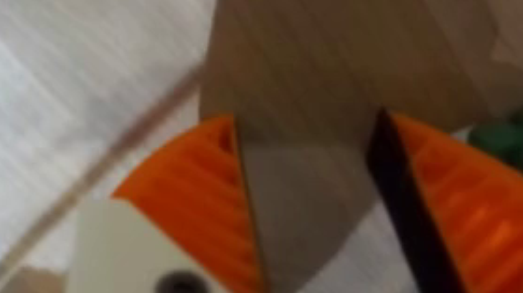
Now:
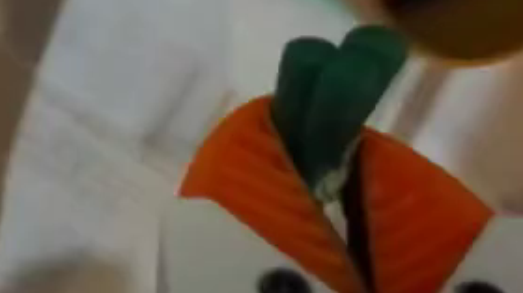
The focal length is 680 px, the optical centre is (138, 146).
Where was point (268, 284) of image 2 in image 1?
on the gripper
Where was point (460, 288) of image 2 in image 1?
on the gripper
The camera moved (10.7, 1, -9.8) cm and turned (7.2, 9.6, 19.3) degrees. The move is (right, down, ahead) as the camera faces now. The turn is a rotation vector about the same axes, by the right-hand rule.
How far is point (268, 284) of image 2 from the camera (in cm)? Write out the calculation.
Match in image 1: it moves with the camera, so can't triangulate
Estimated depth ≈ 11.1 cm
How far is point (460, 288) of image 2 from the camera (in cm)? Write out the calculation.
Match in image 1: it moves with the camera, so can't triangulate
Estimated depth ≈ 10.9 cm
